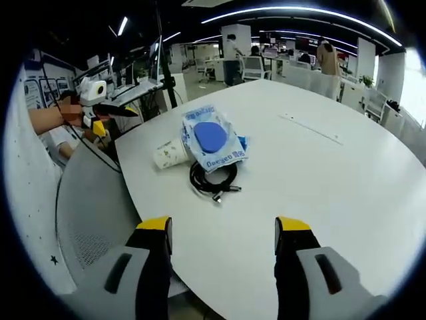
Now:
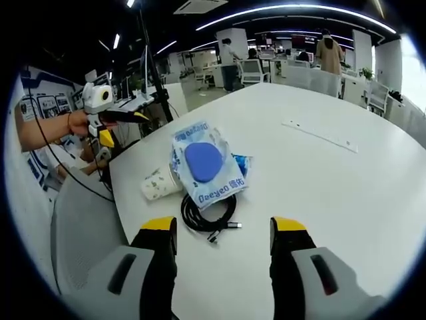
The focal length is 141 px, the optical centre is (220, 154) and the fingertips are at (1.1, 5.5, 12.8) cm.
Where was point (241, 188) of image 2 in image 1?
[242, 158]
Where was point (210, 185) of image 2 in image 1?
[216, 155]
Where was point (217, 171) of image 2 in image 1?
[222, 144]
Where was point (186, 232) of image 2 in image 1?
[193, 194]
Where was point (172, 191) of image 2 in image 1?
[181, 160]
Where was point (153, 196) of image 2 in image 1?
[163, 164]
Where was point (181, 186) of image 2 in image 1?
[190, 155]
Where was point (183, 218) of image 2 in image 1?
[191, 181]
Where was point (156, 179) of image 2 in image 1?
[169, 148]
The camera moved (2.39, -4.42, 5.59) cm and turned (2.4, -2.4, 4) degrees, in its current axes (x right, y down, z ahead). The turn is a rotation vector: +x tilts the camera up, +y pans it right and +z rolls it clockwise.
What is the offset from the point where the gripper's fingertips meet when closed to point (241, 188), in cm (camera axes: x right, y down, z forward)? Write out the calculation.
Match in image 1: (242, 158)
Lens distortion: small
Corrected for the turn = (242, 158) rotated by (-2.4, 2.4, -4) degrees = (249, 162)
Shift in y = 162 - 188 = -26 px
Pixels from centre = 162 - 154 = 8 px
Depth = (focal length · move down - pixels from centre · move ahead) / shift = (141 · (-4.42) - 8 · 5.59) / (-26) = (-623.22 - 44.72) / (-26) = -667.94 / (-26) = 25.7 cm
Right of the camera ≈ 4.0 cm
Down from the camera ≈ 6.3 cm
From the fingertips = (right, down, depth) - fingertips = (4.0, 6.3, 25.7) - (1.1, 5.5, 12.8) = (2.9, 0.8, 12.9) cm
Is that point where the fingertips would close? no
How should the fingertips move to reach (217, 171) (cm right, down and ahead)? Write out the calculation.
Match in image 1: (222, 144)
Lens distortion: small
Corrected for the turn = (222, 144) rotated by (-2.4, 2.4, -4) degrees = (227, 150)
Shift in y = 150 - 171 = -21 px
Pixels from centre = 150 - 154 = -4 px
Depth = (focal length · move down - pixels from centre · move ahead) / shift = (141 · (-4.42) - (-4) · 5.59) / (-21) = (-623.22 - (-22.36)) / (-21) = -600.86 / (-21) = 28.6 cm
Right of the camera = (x - centre x) · depth / focal length = (217 - 220) · 28.6 / 141 = -0.6 cm
Down from the camera = (y - centre y) · depth / focal length = (171 - 154) · 28.6 / 141 = 3.4 cm
From the fingertips = (right, down, depth) - fingertips = (-0.6, 3.4, 28.6) - (1.1, 5.5, 12.8) = (-1.7, -2.1, 15.8) cm
Is that point where the fingertips would close? no
